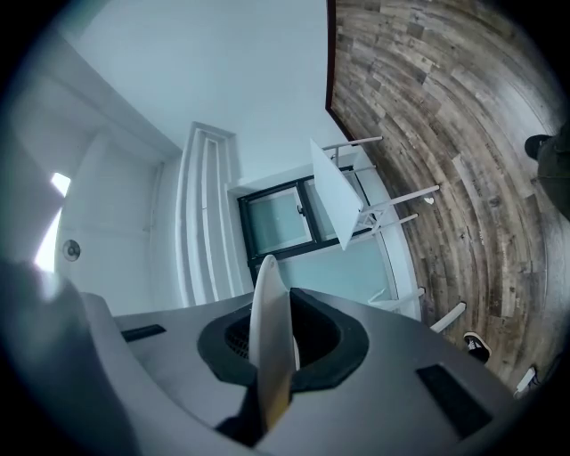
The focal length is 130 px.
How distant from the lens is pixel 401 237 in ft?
3.684

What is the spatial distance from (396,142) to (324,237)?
1.220m

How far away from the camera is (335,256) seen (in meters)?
1.515

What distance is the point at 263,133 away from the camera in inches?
63.69

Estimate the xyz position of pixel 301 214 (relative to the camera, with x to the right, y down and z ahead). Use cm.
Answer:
(18.7, -13.7, 167.3)

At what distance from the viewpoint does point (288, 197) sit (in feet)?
5.711

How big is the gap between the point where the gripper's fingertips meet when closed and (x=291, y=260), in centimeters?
152.5

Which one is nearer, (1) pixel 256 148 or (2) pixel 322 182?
(2) pixel 322 182

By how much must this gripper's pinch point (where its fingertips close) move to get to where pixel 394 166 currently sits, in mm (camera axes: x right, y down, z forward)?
(997, -593, 869)

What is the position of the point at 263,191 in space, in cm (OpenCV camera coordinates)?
(-30.7, -44.8, 171.9)

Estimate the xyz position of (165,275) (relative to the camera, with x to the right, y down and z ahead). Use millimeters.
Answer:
(-1573, 656, 1333)

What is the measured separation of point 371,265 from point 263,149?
77.36 inches

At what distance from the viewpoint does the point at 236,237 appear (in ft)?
4.864

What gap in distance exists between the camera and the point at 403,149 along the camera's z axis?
0.803m

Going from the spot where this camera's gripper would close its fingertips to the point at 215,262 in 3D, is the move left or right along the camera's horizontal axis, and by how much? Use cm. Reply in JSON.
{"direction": "left", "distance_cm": 73.7}

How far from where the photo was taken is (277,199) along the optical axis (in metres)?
1.754

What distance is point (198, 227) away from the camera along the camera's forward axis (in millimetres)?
1155

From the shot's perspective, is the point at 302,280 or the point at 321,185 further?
the point at 302,280

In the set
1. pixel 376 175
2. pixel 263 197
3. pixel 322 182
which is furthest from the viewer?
pixel 263 197

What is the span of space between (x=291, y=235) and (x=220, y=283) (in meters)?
0.974

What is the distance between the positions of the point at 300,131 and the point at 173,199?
196.0cm

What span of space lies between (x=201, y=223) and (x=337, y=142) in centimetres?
181.4

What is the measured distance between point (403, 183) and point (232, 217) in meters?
1.778

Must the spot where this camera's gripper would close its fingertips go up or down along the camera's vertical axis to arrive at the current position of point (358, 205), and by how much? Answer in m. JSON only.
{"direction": "up", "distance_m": 0.146}

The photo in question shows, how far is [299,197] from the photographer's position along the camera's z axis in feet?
5.476

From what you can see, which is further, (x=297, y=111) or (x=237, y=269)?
(x=297, y=111)

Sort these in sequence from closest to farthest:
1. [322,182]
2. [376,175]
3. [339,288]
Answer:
[322,182], [376,175], [339,288]
